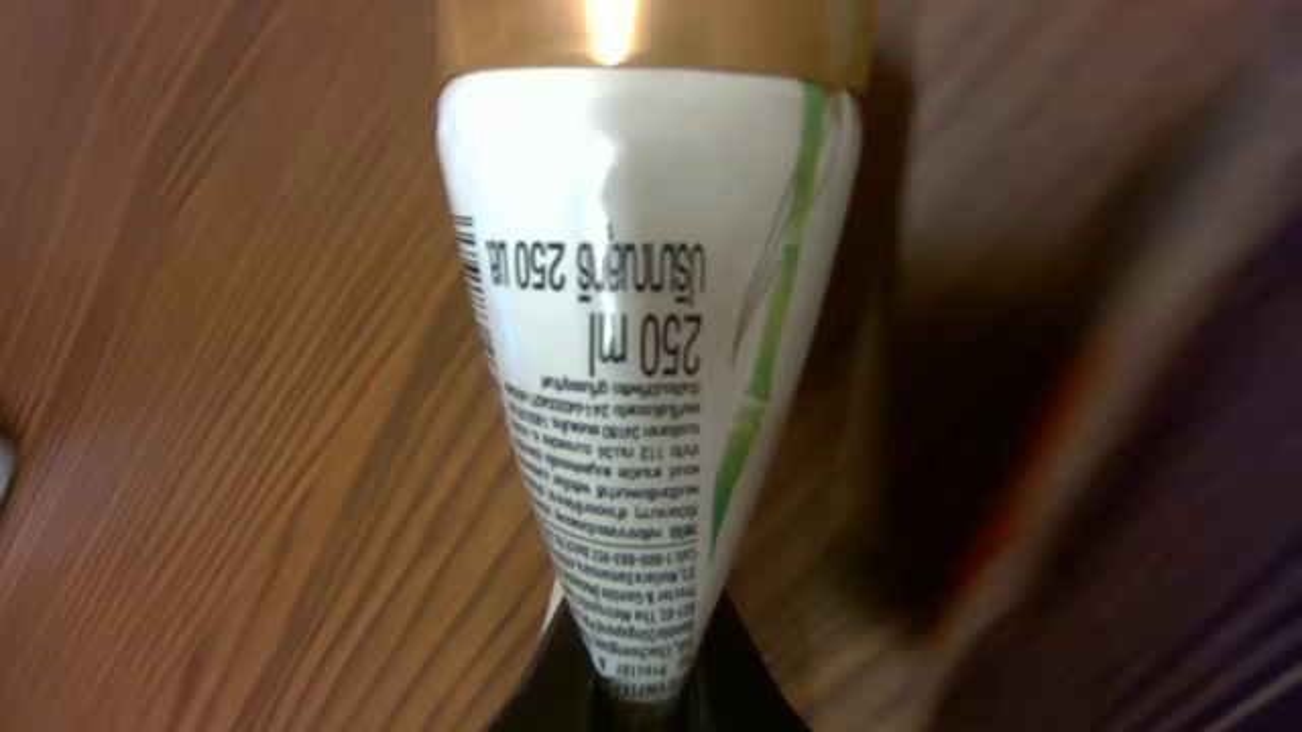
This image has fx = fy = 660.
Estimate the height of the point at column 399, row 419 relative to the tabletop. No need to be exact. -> Relative to the tabletop, the height of the point at column 399, row 419 is 0 cm.
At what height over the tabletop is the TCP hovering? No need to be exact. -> The tool tip's height over the tabletop is 5 cm.
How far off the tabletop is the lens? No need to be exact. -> The lens's height over the tabletop is 14 cm.
